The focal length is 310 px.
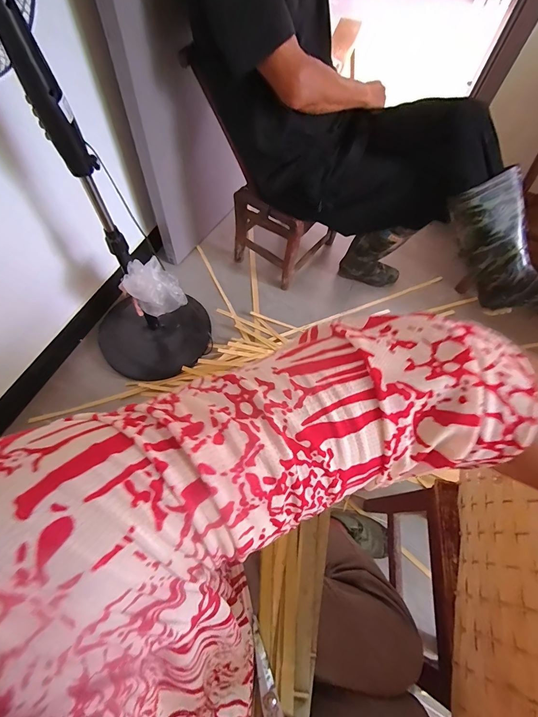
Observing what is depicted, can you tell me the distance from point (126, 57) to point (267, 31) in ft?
1.087

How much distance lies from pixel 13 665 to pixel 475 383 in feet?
0.620

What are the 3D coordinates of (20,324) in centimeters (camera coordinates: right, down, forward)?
(-71.6, -9.5, 89.3)

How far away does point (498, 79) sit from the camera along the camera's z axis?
3.589 feet

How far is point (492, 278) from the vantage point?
2.915 feet

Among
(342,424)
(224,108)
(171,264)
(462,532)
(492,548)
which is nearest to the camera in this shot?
(342,424)

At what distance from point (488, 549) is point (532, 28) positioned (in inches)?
57.76

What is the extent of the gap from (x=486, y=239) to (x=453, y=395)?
92.0cm

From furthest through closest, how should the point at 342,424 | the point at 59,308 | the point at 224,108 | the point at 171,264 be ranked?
the point at 171,264, the point at 59,308, the point at 224,108, the point at 342,424

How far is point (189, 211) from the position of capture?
1.241m

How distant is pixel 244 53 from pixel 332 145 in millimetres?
302

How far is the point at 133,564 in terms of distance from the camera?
108 mm

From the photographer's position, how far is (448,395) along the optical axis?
0.142 metres

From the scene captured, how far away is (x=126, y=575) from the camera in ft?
0.349

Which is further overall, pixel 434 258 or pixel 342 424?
pixel 434 258

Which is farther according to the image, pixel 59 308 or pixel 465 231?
pixel 59 308

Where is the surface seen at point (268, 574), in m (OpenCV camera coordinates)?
(0.000, 0.284, 0.402)

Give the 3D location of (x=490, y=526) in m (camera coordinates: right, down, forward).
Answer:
(0.308, 0.235, 0.434)

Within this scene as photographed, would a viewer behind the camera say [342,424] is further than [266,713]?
No

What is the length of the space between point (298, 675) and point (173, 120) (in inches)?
50.98

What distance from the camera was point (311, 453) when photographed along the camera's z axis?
0.134 metres

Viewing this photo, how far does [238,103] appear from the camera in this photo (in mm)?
783

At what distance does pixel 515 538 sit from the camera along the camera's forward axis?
390 millimetres
